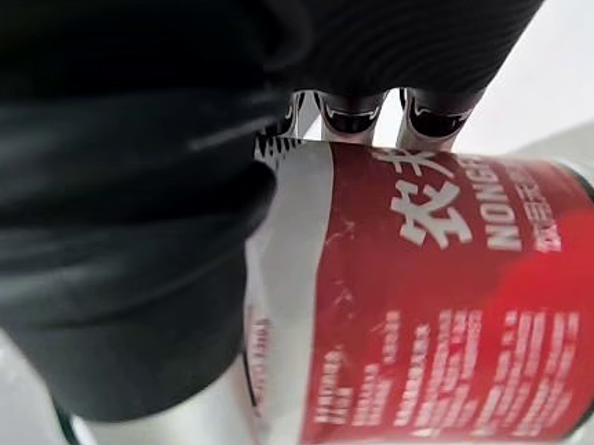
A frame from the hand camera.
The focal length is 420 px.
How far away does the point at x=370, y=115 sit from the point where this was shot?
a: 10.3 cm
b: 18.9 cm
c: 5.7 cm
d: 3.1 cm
a: 10.3 cm
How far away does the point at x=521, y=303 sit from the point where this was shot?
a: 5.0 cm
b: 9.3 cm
b: 9.3 cm
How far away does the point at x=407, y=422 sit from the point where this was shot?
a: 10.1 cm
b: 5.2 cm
a: 10.1 cm
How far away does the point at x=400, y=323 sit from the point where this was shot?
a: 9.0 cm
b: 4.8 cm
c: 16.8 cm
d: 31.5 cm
a: 9.0 cm
